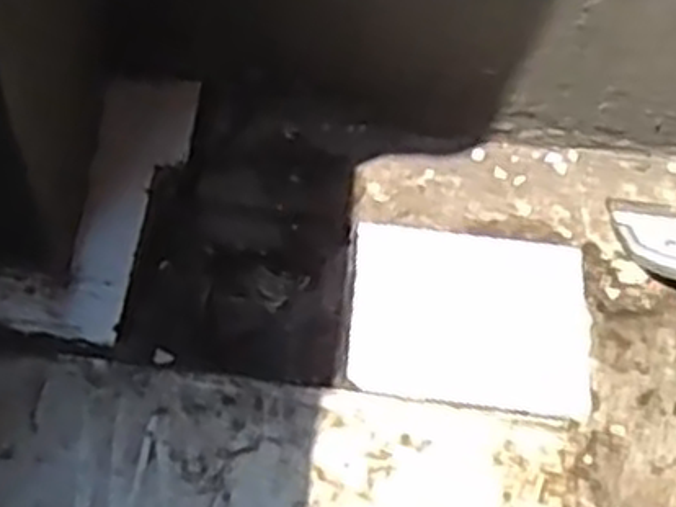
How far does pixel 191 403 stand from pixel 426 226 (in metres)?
0.166

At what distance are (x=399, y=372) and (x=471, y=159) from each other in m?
0.150

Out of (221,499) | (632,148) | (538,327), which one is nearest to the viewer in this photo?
(221,499)

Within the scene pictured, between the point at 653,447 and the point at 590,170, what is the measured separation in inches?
6.59

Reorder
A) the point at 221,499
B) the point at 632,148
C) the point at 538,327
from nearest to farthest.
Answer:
1. the point at 221,499
2. the point at 538,327
3. the point at 632,148

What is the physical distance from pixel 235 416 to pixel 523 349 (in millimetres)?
149

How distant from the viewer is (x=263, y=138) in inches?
24.11

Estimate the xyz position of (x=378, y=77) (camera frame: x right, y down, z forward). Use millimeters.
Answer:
(22, -98, 596)

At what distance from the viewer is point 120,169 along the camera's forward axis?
1.834 ft

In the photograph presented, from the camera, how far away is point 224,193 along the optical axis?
591mm

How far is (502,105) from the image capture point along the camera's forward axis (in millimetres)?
601

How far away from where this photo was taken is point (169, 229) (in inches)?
22.60

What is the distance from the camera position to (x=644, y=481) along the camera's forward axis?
1.711 feet

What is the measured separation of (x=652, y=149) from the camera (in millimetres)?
624

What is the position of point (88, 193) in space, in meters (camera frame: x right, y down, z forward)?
(-0.131, -0.031, 0.550)

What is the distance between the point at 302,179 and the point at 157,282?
4.06 inches

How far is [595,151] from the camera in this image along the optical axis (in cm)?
62.8

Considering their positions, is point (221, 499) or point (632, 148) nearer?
point (221, 499)

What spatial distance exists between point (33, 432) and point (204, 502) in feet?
0.282

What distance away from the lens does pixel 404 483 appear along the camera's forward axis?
50.6 cm

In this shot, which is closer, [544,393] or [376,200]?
[544,393]

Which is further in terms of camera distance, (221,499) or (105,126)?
(105,126)

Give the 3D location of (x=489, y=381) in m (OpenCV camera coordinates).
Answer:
(0.073, 0.062, 0.539)
